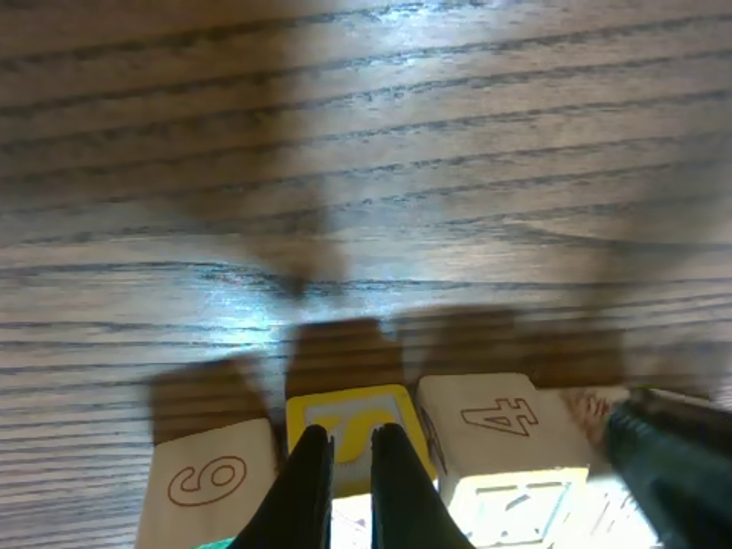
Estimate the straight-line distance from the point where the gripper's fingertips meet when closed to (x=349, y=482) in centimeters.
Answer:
1.1

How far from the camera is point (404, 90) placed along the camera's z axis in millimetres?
89

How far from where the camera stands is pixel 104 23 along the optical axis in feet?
0.25

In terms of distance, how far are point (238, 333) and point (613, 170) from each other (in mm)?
87

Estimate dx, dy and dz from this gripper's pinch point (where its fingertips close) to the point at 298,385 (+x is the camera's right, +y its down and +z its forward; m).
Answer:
(-0.011, -0.007, 0.023)

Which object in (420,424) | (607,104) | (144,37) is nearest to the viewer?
(144,37)

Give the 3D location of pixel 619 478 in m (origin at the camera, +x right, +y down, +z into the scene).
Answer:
(0.056, 0.045, 0.111)

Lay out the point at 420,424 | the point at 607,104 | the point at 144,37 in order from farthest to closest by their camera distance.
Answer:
the point at 420,424 → the point at 607,104 → the point at 144,37

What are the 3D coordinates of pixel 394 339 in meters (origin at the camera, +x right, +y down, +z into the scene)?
(0.007, 0.015, 0.117)

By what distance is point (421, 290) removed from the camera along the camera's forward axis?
0.11m

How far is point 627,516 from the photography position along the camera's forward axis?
12.0 cm

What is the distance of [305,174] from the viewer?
0.09 meters

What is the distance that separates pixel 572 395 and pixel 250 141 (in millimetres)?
103

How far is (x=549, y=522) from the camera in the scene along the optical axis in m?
0.11

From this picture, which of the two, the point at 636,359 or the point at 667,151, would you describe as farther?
the point at 636,359

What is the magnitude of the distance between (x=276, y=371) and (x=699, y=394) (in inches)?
4.91

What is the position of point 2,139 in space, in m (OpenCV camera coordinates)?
(-0.061, -0.023, 0.080)

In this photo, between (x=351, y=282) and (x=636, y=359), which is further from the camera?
(x=636, y=359)

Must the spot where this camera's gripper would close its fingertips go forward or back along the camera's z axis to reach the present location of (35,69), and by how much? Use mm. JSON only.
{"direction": "back", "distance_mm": 19}

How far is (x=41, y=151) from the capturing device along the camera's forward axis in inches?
3.23

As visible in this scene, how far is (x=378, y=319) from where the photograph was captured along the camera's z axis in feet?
0.37

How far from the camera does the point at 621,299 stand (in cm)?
12.4

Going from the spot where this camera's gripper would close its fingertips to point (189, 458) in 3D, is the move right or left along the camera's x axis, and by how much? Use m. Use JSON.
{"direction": "left", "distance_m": 0.036}

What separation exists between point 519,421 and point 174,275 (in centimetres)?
8.2

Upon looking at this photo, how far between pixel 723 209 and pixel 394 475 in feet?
0.33

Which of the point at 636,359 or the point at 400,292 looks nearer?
the point at 400,292
